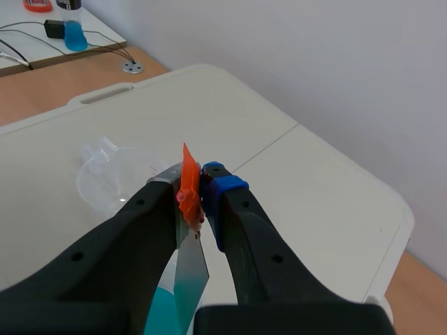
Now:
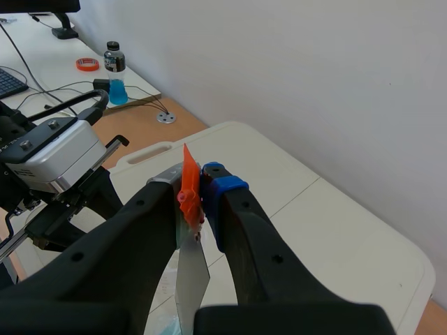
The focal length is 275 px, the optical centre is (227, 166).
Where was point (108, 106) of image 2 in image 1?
[64, 52]
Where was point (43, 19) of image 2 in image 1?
out of view
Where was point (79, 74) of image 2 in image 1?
[27, 14]
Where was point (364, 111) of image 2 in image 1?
[348, 51]
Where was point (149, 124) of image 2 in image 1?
[113, 74]
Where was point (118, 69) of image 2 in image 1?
[72, 6]
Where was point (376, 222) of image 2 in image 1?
[356, 169]
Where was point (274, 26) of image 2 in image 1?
out of view
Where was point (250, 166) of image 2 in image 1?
[223, 110]
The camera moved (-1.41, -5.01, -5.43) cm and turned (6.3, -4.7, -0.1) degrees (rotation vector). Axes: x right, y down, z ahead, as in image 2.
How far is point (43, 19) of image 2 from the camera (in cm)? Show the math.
Same point in image 1: out of view, so can't triangulate
Estimated depth ≈ 143.7 cm
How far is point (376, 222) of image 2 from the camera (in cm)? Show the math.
Same point in image 1: (356, 169)
Lens distortion: small
With the camera's turn undone = (356, 169) rotated by (-6.3, 4.7, 0.1) degrees = (386, 200)
Disparity in y = 200 - 222 = -22 px
Pixels from centre = 200 - 166 = 34 px
Depth = (focal length × move down - pixels from centre × move ahead) / disparity = (275 × (-5.01) - 34 × (-5.43)) / (-22) = (-1377.75 - (-184.62)) / (-22) = -1193.13 / (-22) = 54.2 cm
